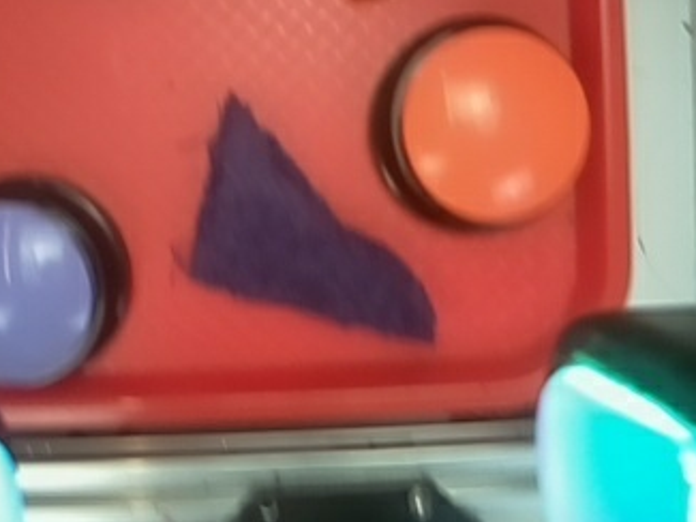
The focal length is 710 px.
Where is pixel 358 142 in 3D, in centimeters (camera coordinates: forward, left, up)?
(29.0, -0.5, 4.8)

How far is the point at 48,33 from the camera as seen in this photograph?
0.896 ft

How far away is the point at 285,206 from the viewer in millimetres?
279

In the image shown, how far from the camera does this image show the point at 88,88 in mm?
278

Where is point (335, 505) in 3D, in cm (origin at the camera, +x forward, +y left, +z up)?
(28.6, 0.5, -9.6)

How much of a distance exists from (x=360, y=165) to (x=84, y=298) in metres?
0.121

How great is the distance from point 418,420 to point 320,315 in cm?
6.2

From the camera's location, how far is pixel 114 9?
0.274 m

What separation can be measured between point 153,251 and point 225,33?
0.313 ft

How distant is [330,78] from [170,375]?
0.464 ft

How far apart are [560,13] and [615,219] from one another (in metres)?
0.088

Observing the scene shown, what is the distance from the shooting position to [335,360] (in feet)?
0.995

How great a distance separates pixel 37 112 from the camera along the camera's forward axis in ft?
0.911

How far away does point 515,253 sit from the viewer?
0.993 feet

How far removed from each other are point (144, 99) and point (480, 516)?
22.2 cm

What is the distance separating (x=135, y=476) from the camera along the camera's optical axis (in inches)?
11.49

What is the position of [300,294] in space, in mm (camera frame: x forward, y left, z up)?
(289, 19, -14)

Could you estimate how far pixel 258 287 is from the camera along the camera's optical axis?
28.8 centimetres
